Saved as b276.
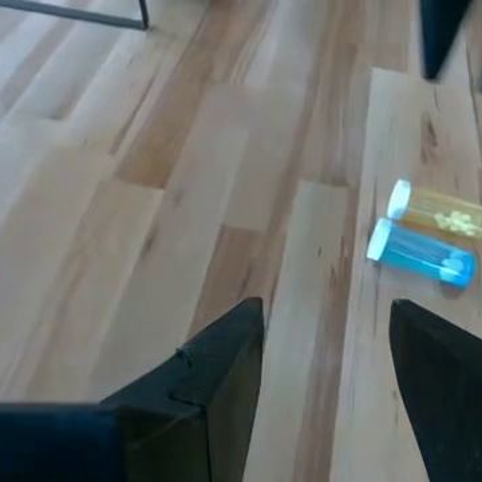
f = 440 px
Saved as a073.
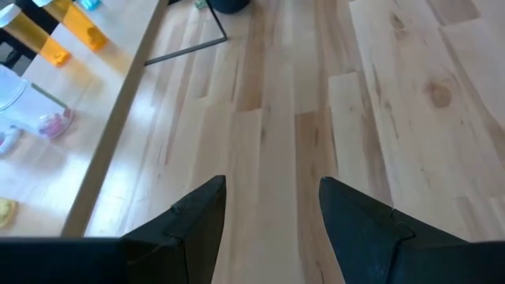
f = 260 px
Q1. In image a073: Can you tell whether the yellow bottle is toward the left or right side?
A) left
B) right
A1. A)

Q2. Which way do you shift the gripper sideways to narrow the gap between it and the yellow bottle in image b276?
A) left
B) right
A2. B)

